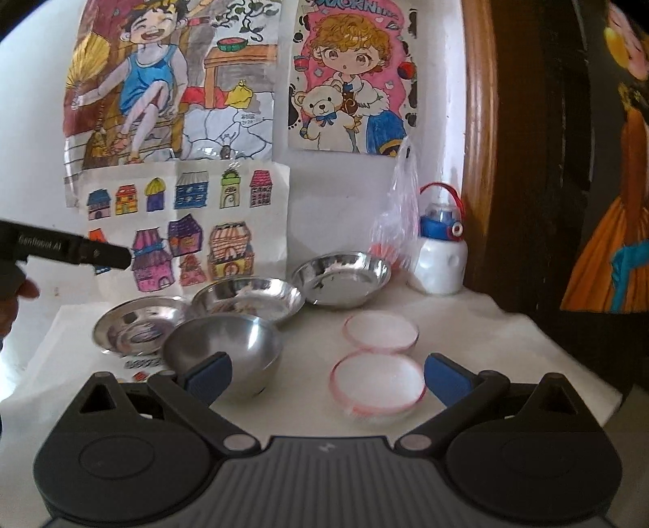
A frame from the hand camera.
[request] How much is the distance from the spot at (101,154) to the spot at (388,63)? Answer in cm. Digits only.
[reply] 54.5
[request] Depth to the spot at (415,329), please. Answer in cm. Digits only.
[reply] 35.2
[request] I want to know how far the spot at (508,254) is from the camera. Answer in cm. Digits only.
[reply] 57.3
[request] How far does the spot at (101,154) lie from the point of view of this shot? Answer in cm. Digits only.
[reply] 35.4
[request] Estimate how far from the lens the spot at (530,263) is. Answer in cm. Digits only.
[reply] 61.8
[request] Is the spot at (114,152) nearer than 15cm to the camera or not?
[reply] Nope
